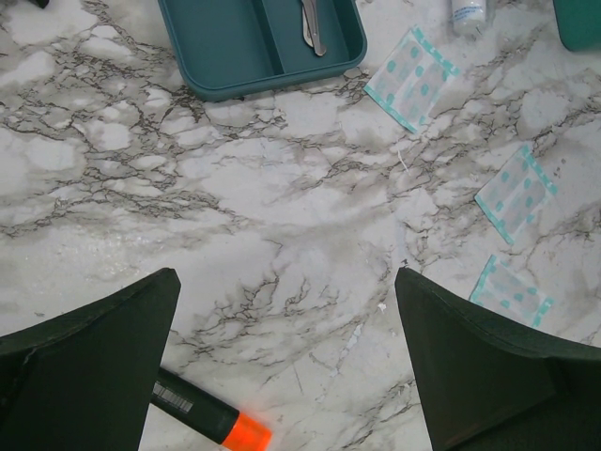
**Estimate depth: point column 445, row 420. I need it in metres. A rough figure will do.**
0.10

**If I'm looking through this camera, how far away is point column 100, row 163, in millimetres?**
276

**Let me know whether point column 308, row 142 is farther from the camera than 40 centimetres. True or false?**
false

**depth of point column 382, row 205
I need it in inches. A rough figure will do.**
13

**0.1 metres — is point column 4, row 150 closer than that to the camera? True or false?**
false

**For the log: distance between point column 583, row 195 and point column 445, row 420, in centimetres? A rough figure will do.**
42

